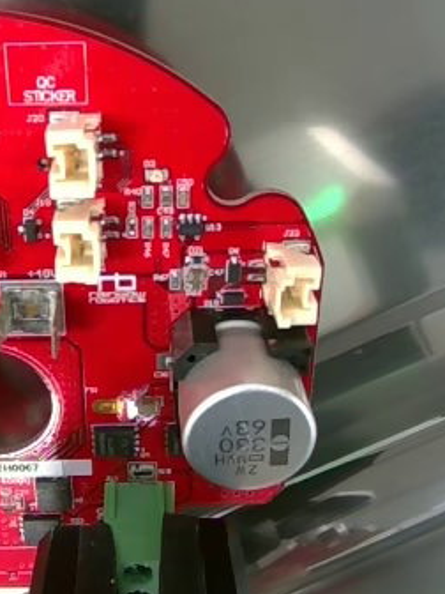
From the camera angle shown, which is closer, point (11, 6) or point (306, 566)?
point (11, 6)

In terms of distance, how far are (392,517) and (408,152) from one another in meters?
0.069

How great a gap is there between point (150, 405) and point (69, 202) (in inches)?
1.44

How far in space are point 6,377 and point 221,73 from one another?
0.057 m

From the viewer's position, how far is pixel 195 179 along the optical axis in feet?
0.316

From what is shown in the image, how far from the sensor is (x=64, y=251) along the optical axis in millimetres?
93

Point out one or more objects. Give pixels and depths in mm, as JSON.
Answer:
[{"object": "round red circuit board", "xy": [6, 253], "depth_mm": 97}]

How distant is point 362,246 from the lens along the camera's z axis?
122mm

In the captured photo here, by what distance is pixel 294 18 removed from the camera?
0.339 ft

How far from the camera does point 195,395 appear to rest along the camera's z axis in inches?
3.88

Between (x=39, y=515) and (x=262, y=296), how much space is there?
53mm

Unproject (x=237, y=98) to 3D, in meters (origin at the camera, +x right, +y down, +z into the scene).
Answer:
(0.002, -0.031, 0.107)

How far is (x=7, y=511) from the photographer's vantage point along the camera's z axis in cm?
11.7

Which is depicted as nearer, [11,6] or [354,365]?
[11,6]

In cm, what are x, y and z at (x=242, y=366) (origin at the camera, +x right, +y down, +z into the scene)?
(0.3, 0.9, 9.8)

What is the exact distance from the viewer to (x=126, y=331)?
10.5 centimetres

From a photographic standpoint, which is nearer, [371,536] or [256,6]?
[256,6]

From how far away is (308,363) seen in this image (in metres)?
0.104
